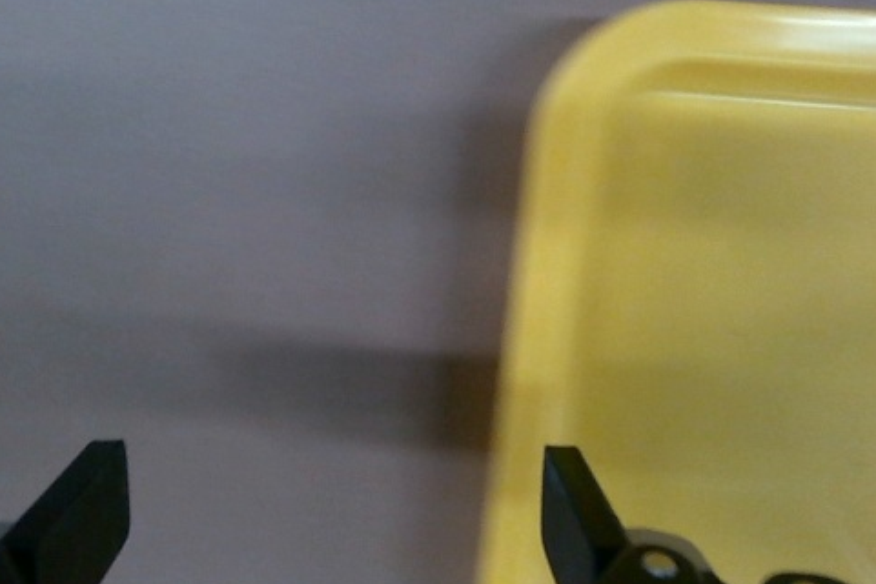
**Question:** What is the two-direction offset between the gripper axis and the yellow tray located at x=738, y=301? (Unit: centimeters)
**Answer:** 11.9 cm to the right / 2.4 cm up

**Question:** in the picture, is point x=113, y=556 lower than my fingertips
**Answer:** yes

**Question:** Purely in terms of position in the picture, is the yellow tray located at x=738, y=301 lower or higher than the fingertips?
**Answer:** higher

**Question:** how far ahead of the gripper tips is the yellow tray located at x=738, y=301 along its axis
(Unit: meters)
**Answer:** 0.053 m

